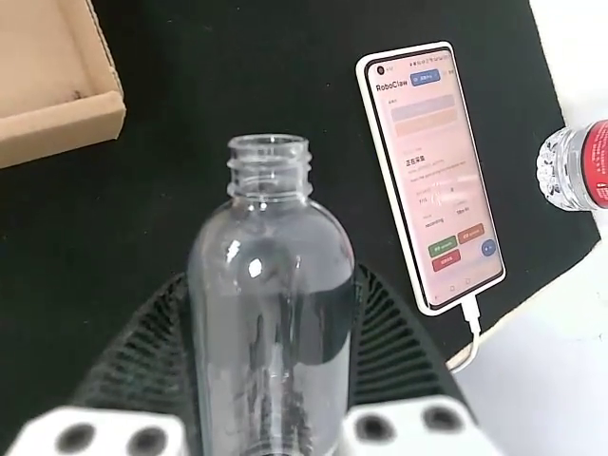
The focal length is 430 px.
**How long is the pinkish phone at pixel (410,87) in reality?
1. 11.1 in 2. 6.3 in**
2

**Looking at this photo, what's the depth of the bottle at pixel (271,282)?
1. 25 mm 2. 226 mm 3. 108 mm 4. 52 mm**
3

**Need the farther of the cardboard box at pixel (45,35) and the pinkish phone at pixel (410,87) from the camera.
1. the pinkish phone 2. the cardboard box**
1

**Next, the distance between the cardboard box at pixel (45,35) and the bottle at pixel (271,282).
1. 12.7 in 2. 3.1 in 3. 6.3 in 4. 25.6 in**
3

